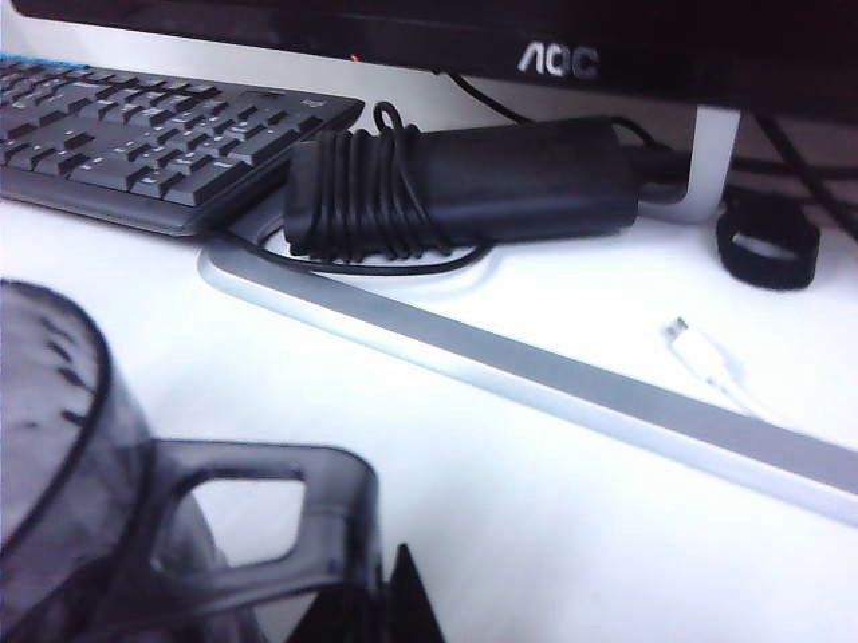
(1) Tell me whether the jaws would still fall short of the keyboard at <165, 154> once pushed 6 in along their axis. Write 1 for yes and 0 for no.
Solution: 1
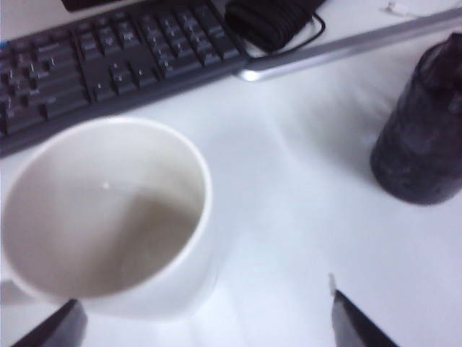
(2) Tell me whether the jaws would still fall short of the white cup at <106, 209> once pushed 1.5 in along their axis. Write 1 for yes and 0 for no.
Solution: 1
